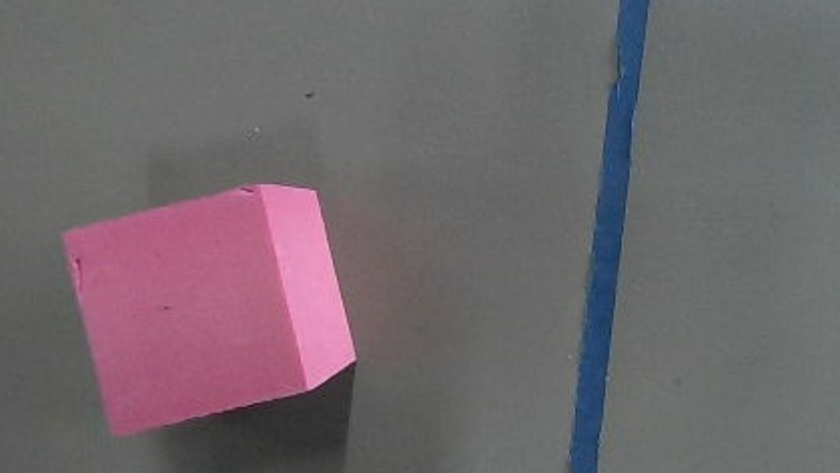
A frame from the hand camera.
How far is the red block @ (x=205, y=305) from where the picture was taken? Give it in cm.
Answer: 26.7
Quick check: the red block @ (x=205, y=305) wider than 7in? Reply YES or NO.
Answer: NO
